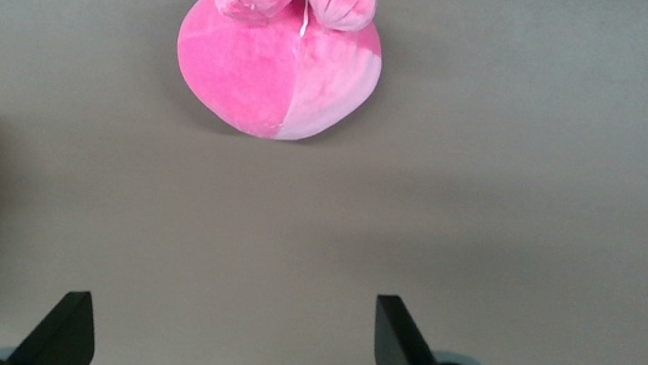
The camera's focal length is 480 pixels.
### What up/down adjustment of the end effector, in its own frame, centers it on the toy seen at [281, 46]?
Shift 101 mm up.

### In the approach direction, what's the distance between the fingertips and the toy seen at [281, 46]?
It's 216 mm.

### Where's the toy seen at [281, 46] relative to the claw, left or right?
Looks like right.

